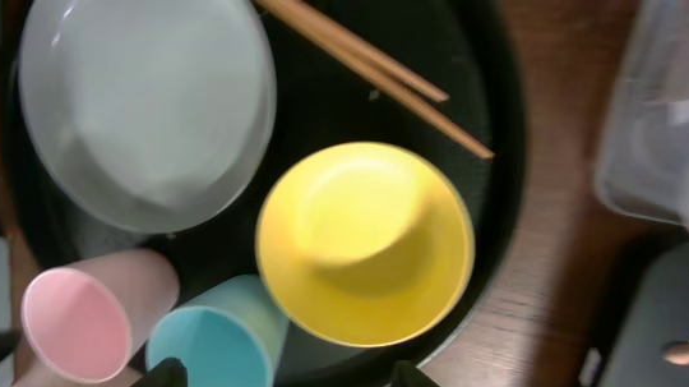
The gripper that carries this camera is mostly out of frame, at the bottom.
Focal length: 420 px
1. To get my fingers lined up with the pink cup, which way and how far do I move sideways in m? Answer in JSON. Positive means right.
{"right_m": -0.132}
